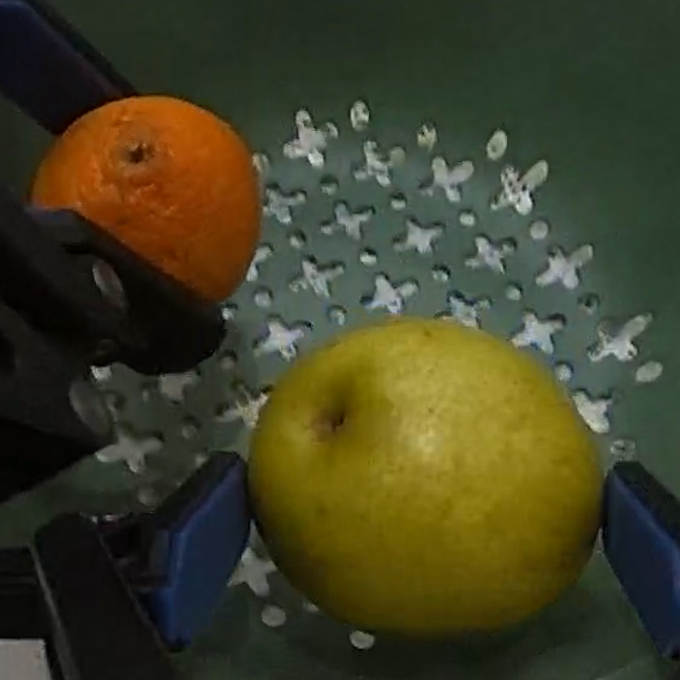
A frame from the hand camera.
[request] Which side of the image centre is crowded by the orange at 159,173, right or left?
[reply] left
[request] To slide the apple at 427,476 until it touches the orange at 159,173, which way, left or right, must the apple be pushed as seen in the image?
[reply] left
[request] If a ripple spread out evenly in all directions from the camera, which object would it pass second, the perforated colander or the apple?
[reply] the perforated colander
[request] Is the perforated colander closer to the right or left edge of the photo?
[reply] right
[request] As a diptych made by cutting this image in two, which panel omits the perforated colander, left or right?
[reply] left
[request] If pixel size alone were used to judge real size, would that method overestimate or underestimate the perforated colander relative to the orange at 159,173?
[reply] underestimate
